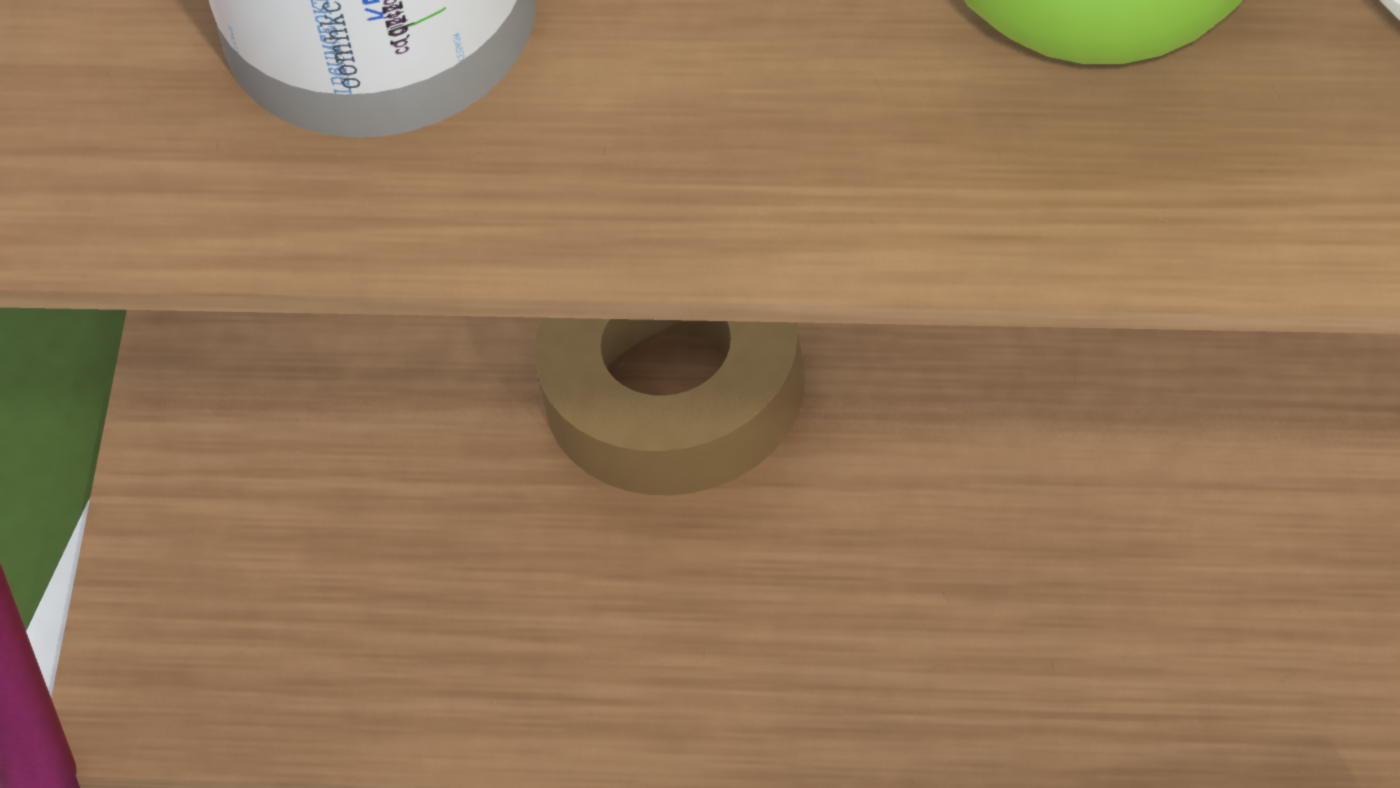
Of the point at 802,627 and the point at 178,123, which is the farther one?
the point at 802,627

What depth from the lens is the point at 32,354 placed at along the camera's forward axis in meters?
1.438

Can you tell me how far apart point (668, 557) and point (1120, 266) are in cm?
23.8

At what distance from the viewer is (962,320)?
3.818 ft

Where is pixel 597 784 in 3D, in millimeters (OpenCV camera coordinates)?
(-24, 92, 1335)

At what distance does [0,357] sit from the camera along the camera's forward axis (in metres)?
1.439

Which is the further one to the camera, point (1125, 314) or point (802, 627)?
point (802, 627)

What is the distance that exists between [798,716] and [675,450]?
7.4 centimetres

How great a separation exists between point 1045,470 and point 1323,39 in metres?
0.211

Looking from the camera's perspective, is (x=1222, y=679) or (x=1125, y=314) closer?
(x=1125, y=314)

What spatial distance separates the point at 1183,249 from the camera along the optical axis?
1.163 metres

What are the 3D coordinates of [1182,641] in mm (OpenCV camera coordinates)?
(114, 59, 1341)

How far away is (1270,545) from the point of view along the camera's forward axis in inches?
53.30

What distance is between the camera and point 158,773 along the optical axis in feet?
4.430

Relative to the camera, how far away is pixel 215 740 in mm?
1354

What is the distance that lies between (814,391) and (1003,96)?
0.216m

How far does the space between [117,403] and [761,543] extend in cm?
17.0

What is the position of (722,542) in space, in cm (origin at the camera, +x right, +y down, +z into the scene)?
(0.5, 3.6, 137.1)

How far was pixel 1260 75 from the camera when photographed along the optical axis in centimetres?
118.6

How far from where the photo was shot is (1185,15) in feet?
3.797

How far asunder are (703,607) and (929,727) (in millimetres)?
65
